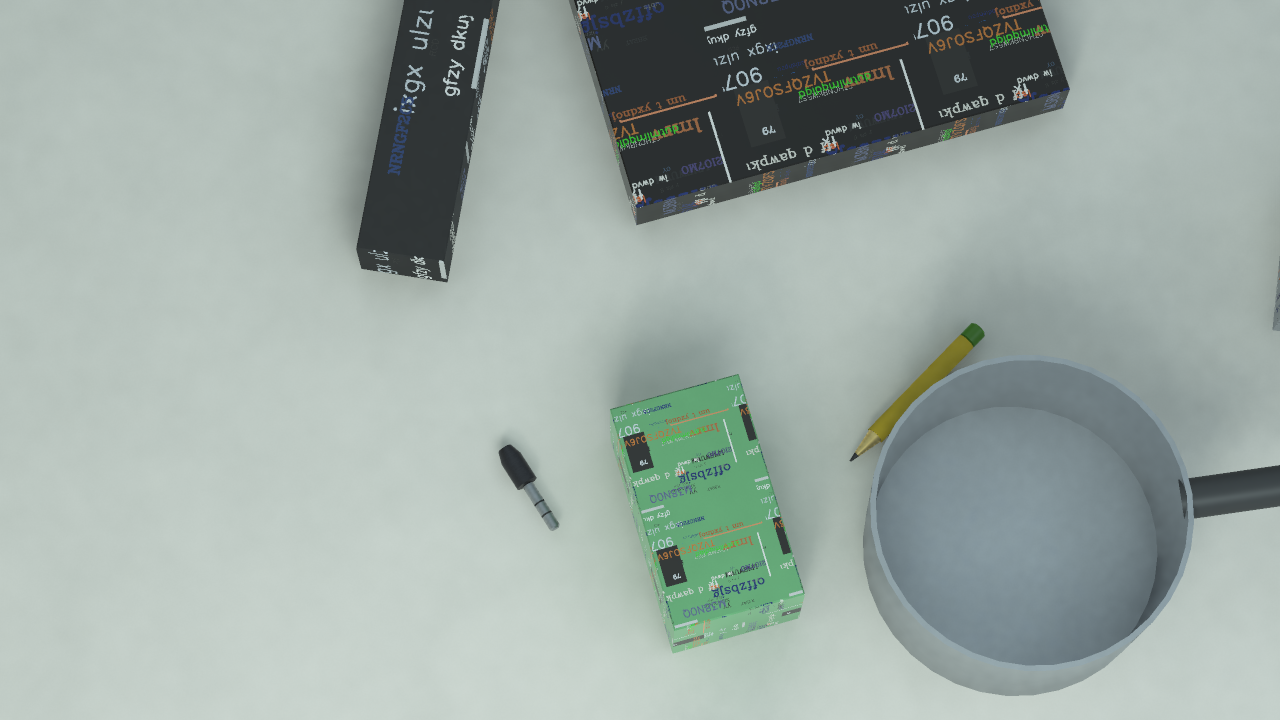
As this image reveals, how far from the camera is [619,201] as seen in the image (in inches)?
76.25

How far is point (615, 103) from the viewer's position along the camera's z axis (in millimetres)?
1916

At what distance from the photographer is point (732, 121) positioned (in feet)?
6.278

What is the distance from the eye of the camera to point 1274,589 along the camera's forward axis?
74.05 inches

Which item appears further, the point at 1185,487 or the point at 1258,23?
the point at 1258,23

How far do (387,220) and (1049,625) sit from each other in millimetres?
426

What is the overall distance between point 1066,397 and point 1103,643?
0.136 metres

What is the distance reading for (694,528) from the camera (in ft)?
5.959

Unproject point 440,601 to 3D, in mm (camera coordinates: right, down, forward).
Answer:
(-109, 132, 1877)

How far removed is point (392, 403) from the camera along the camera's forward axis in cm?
190.6

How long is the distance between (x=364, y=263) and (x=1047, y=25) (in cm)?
40.7

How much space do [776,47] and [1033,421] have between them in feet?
0.835

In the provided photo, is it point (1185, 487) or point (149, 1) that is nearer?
point (1185, 487)

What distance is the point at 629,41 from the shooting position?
6.317 ft

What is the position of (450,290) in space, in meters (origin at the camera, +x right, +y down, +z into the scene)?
(-0.106, -0.039, 1.923)

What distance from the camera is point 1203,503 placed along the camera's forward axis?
179.7cm
